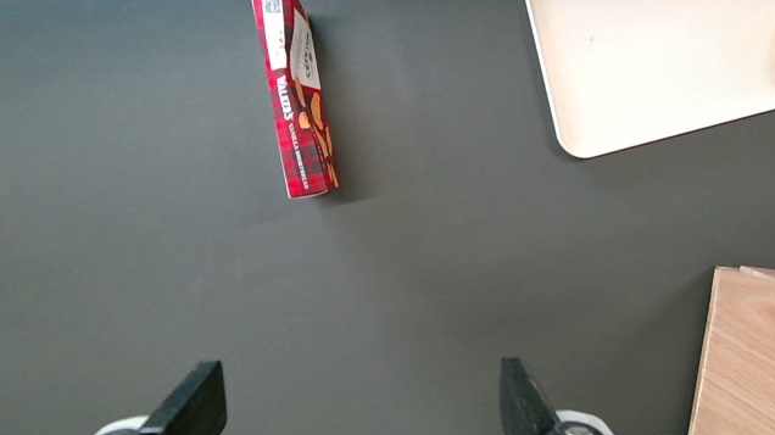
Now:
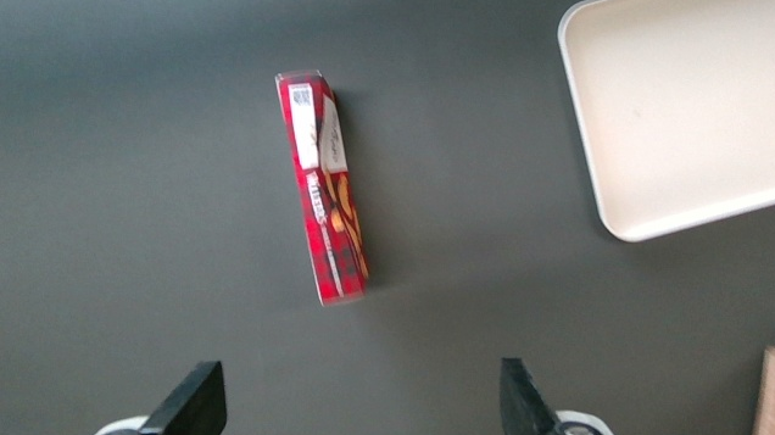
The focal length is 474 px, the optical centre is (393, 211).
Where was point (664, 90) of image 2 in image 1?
[616, 17]
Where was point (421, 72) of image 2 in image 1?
out of view
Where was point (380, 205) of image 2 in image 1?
[351, 123]
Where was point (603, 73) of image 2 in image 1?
[559, 1]
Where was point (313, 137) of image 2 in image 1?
[282, 41]
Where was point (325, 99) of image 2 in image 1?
[297, 13]
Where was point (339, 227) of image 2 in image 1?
[306, 127]
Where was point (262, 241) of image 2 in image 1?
[242, 156]
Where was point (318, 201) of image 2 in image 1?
[286, 99]
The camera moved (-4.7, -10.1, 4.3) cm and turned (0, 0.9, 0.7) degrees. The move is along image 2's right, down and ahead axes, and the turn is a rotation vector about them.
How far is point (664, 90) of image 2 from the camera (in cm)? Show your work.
In image 1: (616, 17)
Lens distortion: small
Corrected for the turn = (616, 17) rotated by (0, -0.9, -0.7) degrees = (605, 16)
Shift in y = 16 - 90 = -74 px
Pixels from centre = 16 - 211 = -195 px
Depth = (focal length * move down - pixels from centre * move ahead) / shift = (474 * (-10.1) - (-195) * 4.3) / (-74) = (-4787.4 - (-838.5)) / (-74) = -3948.9 / (-74) = 53.4 cm
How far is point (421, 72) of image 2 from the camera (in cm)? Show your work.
In image 1: out of view, so can't triangulate
Depth ~ 52.3 cm
